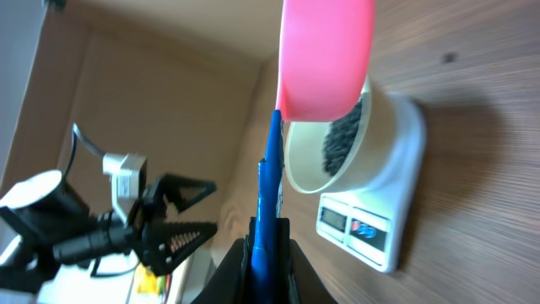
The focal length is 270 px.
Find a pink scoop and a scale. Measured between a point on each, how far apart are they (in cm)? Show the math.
Pink scoop: pixel (326, 26), depth ≈ 11.4 cm
Scale: pixel (363, 214), depth ≈ 34.8 cm
Difference in the image plane ≈ 16.4 cm
Depth difference = 34.8 − 11.4 = 23.4 cm
Distance = √(difference in the image plane² + depth difference²) = √(16.4² + 23.4²) = 28.6 cm
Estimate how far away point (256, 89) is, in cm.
108.7
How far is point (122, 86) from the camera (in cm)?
95.6
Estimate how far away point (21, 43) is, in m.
0.87
